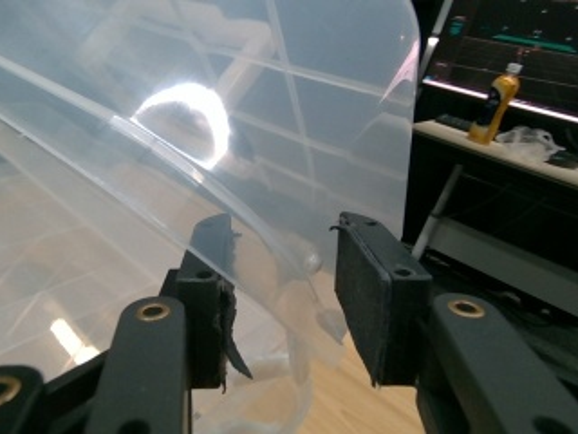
Q: Tell me the distance from the viewpoint to the orange bottle. [m]
A: approx. 1.17m
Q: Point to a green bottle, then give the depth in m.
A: There isn't a green bottle in this view.
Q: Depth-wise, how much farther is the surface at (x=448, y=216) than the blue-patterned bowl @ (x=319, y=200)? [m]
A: This image doesn't seem to have a blue-patterned bowl in it.
